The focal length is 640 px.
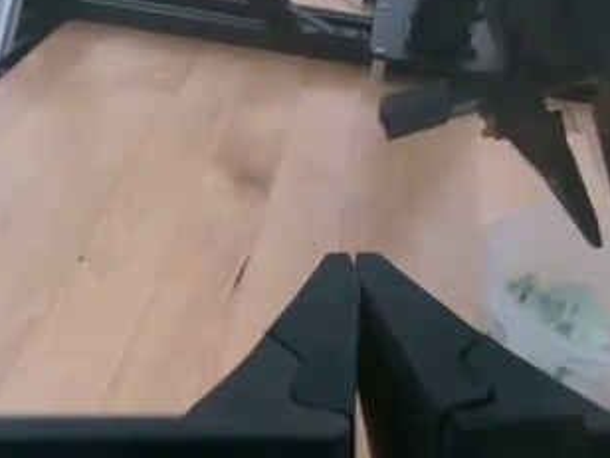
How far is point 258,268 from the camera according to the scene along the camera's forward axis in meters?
0.368

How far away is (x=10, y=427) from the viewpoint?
3.6cm

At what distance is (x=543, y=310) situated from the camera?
35.7 centimetres

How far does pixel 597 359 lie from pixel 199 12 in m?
0.459

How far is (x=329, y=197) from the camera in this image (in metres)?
0.426

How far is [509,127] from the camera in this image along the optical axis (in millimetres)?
299

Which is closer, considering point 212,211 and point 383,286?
point 383,286

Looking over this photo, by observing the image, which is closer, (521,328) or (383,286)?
(383,286)

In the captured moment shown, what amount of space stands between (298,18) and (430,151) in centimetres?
18.8

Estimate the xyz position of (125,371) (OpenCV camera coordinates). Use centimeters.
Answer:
(-8.4, 6.6, 30.6)

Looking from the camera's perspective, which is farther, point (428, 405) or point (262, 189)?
point (262, 189)

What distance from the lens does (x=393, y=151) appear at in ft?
1.566

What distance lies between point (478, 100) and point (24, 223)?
0.860ft

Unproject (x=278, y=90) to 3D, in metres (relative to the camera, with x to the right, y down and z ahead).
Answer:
(-0.022, -0.116, 0.529)

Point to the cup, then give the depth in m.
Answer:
(595, 304), 0.363 m

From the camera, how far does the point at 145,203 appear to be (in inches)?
15.76

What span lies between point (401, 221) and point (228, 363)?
6.16 inches

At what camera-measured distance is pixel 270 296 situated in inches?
13.90
